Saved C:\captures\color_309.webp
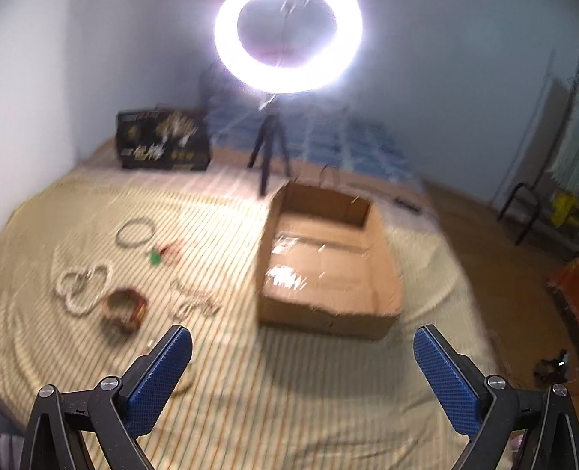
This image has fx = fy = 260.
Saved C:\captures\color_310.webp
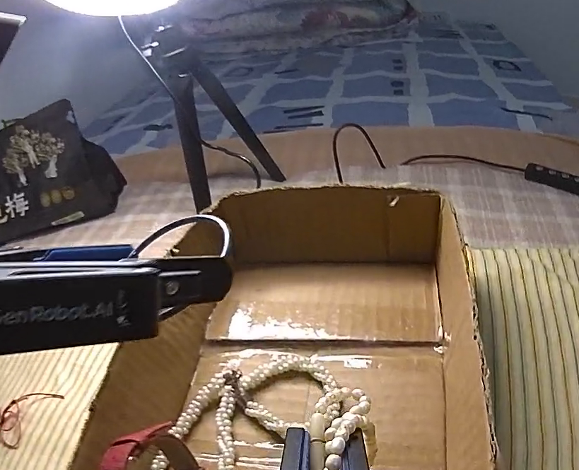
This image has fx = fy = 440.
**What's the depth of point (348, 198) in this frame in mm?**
296

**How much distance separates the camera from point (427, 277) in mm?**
291

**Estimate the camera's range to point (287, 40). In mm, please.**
1054

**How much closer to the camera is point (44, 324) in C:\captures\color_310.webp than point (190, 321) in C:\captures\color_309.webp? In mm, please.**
194

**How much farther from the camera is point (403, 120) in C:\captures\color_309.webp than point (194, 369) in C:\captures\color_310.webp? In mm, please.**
1288

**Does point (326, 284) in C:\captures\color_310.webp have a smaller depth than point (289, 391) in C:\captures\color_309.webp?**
Nope

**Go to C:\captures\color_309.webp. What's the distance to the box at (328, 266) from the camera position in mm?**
391

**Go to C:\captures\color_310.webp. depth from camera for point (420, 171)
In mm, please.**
425

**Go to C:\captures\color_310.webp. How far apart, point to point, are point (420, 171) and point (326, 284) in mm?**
190

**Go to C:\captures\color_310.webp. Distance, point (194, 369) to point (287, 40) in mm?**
989

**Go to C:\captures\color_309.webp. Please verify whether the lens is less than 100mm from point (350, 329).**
Nope

